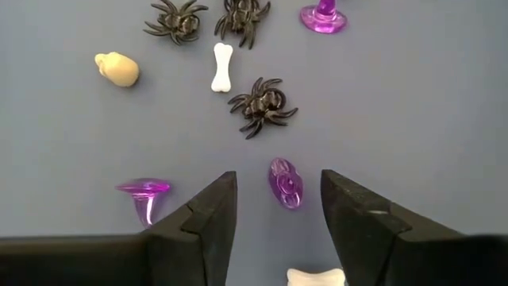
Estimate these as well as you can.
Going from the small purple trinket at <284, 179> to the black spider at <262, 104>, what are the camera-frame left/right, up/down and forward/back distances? 0.4 in to the left / 1.4 in up / 0.2 in forward
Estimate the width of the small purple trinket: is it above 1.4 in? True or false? false
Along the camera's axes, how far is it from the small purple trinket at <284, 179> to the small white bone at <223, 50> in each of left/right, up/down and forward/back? 1.2 in to the left / 2.5 in up / 0.4 in forward
